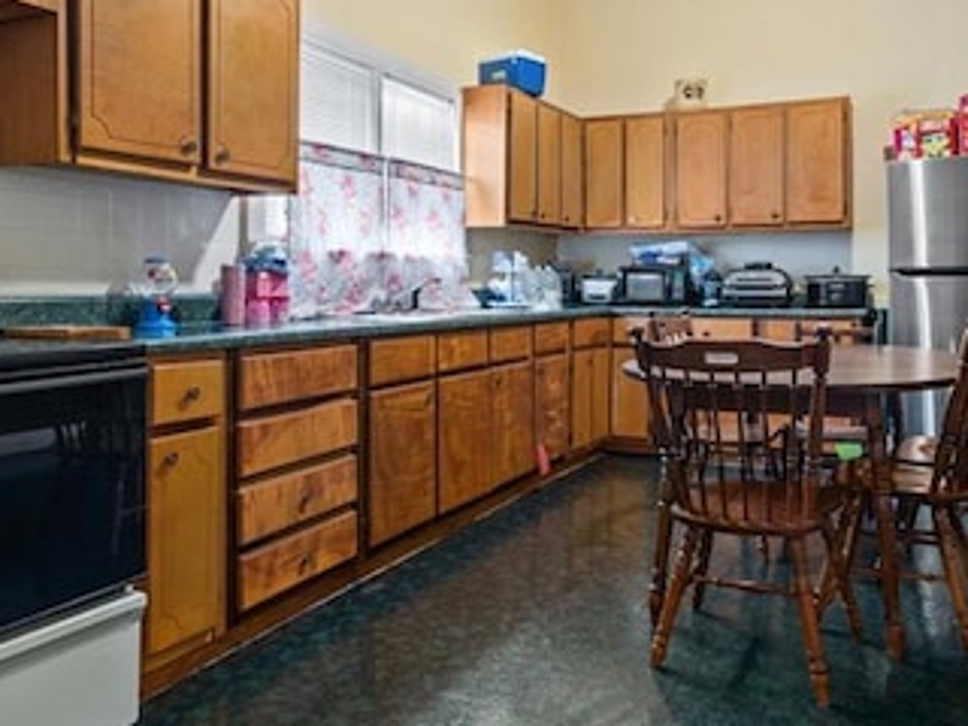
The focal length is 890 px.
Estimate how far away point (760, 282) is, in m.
5.113
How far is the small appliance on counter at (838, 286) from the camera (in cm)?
505.5
